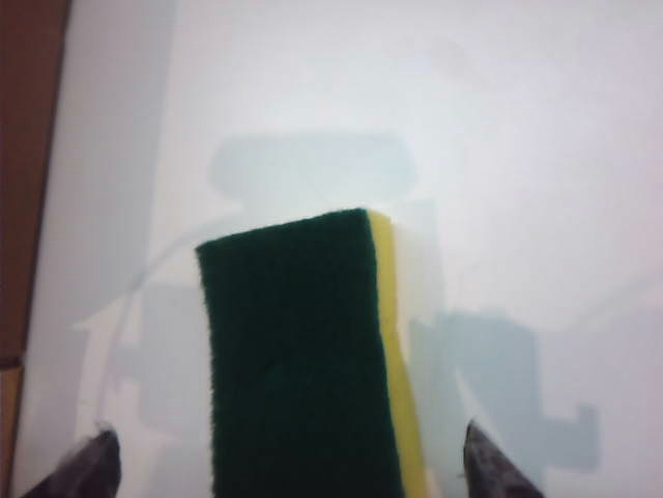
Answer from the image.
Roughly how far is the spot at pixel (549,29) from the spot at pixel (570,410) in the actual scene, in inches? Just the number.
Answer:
5.1
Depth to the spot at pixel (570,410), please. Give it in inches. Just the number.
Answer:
6.0
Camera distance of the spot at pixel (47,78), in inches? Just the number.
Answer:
10.1
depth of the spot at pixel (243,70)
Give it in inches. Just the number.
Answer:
8.6
